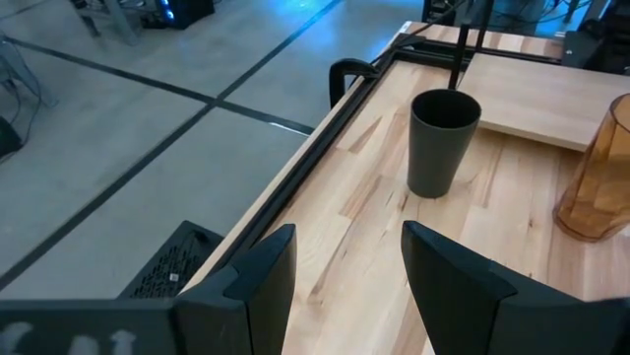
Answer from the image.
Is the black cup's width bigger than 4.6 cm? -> Yep.
